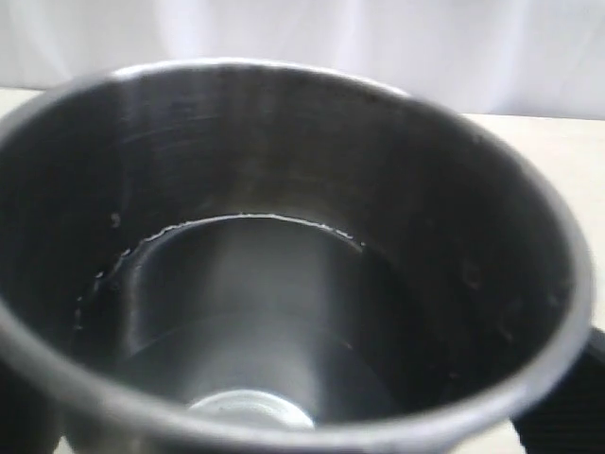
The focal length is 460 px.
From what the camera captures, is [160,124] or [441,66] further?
[441,66]

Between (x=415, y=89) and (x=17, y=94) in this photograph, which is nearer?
(x=17, y=94)

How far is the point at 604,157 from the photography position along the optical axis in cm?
42.9

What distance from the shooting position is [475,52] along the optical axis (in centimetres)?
44.2

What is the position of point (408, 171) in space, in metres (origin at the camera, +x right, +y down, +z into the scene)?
(0.025, -0.008, 0.108)

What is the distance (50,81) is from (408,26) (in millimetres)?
311

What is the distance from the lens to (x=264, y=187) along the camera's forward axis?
12.6 cm

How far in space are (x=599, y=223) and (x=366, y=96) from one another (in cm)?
30.8

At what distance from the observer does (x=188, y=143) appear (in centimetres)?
11.0

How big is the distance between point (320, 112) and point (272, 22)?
1.037ft

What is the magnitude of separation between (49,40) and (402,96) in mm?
362

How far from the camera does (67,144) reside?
0.284 feet

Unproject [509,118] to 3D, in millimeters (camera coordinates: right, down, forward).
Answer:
(212, -89, 477)

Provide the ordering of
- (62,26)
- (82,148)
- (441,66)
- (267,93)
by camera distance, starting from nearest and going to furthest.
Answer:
(82,148) → (267,93) → (62,26) → (441,66)

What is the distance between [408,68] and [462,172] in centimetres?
37.4

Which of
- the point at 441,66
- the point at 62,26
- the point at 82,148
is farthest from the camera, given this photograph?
the point at 441,66

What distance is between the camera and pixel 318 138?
11.6cm

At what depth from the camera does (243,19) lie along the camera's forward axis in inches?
15.46

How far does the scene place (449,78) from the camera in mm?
454

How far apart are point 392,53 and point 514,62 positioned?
0.413 ft

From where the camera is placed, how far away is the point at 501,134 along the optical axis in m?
0.442

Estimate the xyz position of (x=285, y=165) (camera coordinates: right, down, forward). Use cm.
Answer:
(-0.4, -1.1, 12.1)

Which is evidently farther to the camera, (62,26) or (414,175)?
(62,26)
